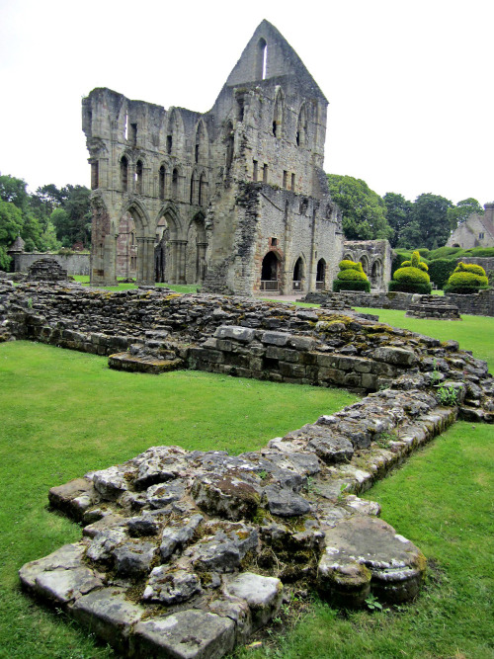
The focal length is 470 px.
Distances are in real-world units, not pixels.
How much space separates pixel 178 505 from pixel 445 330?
1392 centimetres

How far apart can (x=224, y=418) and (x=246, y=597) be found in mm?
3466

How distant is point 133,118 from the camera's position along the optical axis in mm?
33969

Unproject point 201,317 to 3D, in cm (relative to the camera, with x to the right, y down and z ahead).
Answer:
(-99, -25, 1011)

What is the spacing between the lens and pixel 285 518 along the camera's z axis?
127 inches

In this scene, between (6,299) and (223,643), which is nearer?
(223,643)

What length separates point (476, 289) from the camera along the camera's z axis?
2659cm

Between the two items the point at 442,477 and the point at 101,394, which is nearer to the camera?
the point at 442,477

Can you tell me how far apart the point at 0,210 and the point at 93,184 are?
17.2 metres

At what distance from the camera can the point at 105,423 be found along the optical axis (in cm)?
570

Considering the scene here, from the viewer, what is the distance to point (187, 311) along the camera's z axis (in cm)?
1047

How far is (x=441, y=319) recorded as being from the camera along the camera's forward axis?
65.5ft

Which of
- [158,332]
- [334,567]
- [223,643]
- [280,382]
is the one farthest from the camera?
[158,332]

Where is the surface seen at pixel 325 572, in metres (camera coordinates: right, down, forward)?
(0.46, 1.41, 2.74)

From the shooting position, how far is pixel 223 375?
8.73 metres

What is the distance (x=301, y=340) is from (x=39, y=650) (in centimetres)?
622

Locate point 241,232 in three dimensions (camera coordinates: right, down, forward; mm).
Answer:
(-318, -5666, 27562)

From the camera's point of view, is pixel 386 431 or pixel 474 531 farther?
pixel 386 431

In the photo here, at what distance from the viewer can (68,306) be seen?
12.5m

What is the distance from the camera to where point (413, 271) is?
29125 mm

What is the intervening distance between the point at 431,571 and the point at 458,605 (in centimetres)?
30

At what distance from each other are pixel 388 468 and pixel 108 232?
102ft

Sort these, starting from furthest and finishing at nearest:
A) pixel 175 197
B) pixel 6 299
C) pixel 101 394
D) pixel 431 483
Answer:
pixel 175 197, pixel 6 299, pixel 101 394, pixel 431 483
